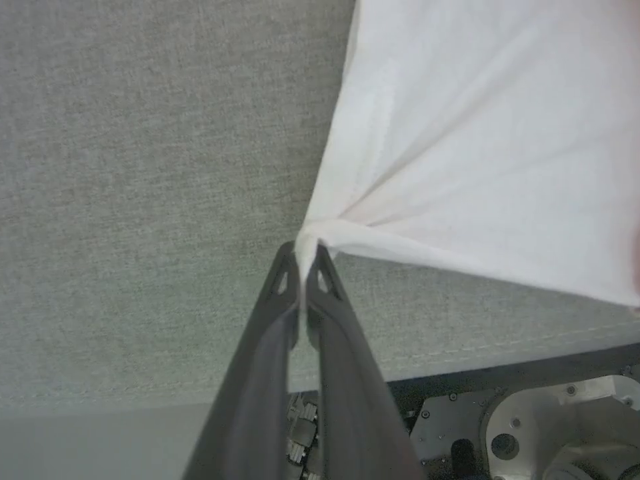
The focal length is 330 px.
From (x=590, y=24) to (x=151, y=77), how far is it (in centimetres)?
15.2

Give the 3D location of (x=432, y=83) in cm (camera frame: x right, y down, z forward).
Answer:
(3.8, -5.3, 11.0)

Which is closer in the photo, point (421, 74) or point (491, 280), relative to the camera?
point (421, 74)

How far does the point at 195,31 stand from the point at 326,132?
59 mm

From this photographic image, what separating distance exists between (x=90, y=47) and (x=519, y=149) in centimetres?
15.9

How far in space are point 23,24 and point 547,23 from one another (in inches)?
7.45

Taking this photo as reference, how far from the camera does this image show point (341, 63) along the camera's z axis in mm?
110

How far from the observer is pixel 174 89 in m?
0.110

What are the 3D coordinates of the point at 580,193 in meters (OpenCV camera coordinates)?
(0.093, -0.017, 0.122)

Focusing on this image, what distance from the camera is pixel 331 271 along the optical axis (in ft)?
0.295

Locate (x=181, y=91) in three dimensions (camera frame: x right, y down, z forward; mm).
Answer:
(-50, -54, 111)

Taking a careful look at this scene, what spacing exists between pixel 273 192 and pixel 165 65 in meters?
0.060

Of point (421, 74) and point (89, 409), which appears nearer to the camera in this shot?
point (421, 74)

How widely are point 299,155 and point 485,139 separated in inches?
2.52

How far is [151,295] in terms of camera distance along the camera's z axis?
123 millimetres

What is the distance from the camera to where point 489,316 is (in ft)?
0.435

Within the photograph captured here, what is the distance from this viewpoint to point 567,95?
4.47 inches

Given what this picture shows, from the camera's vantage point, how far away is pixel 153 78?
0.110 m

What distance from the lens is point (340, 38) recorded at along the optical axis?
0.355 ft

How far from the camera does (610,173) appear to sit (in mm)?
121

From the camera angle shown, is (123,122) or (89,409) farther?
(89,409)
